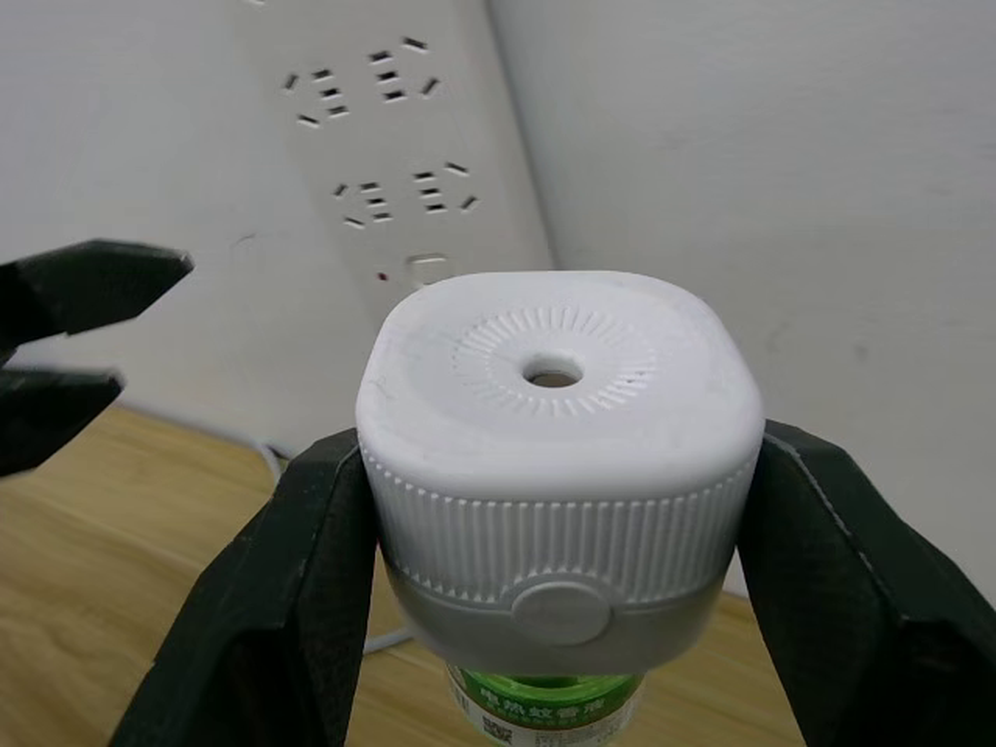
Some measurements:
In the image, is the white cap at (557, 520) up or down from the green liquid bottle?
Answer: Up.
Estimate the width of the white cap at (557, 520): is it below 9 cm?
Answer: Yes.
